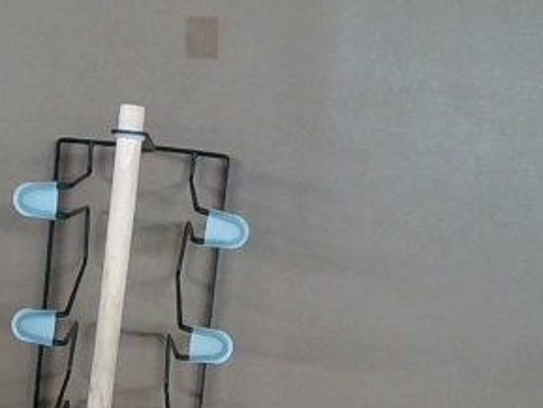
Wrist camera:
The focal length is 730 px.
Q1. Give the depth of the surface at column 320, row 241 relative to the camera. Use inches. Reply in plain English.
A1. Looking through the camera, the surface at column 320, row 241 is about 22.4 in away.

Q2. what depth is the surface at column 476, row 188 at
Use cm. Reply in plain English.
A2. Looking through the camera, the surface at column 476, row 188 is about 58.1 cm away.

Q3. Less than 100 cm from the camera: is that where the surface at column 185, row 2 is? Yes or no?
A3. yes

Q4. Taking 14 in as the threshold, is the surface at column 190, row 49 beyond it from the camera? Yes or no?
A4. yes

